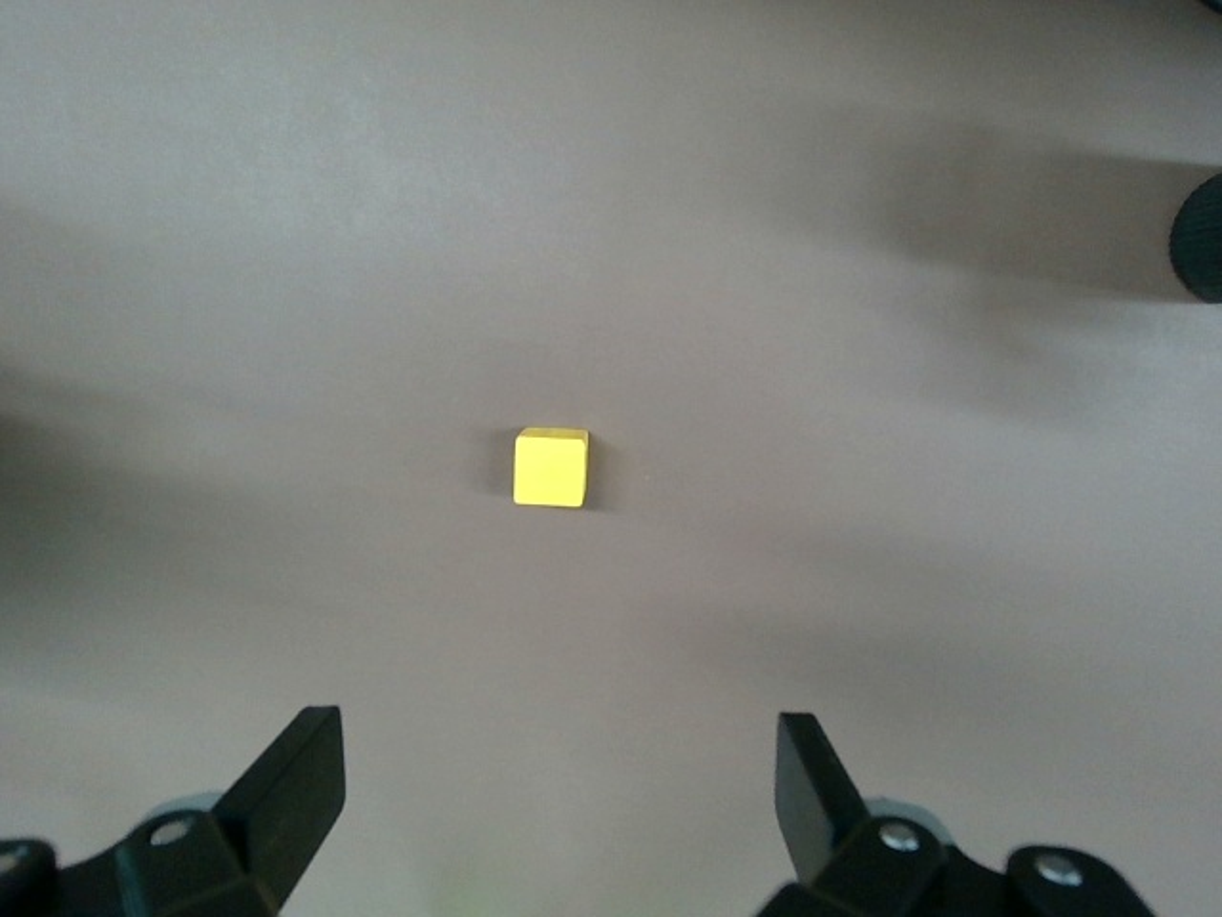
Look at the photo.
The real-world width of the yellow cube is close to 5.0 centimetres.
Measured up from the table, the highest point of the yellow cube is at 5.0 centimetres.
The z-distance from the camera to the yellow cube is 52.4 centimetres.
